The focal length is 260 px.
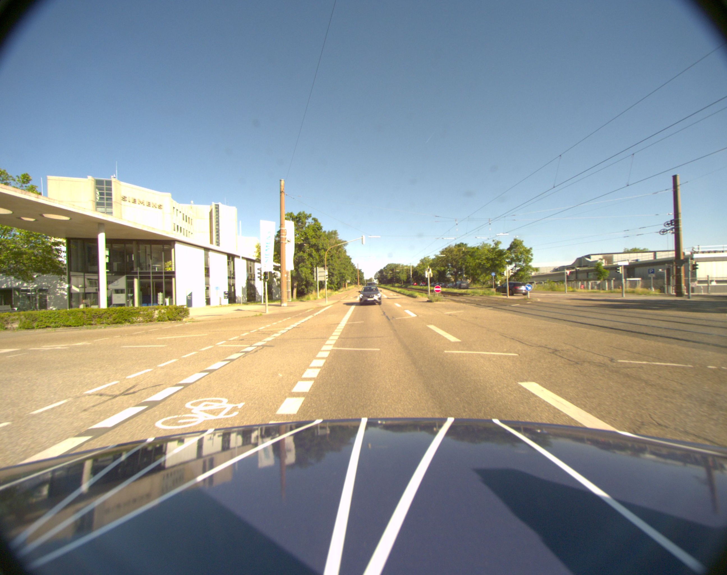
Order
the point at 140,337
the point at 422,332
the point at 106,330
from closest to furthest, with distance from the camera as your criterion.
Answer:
the point at 422,332 < the point at 140,337 < the point at 106,330

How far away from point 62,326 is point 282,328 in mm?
11888

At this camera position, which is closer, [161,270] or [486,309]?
[486,309]

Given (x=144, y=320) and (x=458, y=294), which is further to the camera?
(x=458, y=294)

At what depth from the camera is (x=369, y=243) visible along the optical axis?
23924 mm

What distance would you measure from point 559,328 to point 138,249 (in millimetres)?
37249

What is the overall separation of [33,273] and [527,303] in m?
52.1

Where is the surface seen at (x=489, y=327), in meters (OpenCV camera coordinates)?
(4.88, 1.44, 10.03)

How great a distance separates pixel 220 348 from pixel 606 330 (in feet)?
41.6

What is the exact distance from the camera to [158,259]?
3166 cm

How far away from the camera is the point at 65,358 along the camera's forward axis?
7127mm

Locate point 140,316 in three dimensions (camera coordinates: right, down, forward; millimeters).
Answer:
(-11889, 1385, 13554)

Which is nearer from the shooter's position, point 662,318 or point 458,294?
point 662,318

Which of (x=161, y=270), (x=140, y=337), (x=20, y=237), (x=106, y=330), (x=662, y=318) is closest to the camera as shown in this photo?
(x=140, y=337)

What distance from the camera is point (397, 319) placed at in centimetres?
1284

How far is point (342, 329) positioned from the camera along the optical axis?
10133 mm

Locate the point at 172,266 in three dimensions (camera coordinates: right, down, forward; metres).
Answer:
(-21.82, -2.68, 29.01)

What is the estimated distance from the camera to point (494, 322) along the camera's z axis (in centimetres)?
1101

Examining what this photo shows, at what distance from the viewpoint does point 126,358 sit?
6903 mm

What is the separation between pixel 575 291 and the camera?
36.0 meters

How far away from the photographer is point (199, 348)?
7.84m

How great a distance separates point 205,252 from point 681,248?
50944 millimetres

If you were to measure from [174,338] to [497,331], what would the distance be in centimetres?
1189
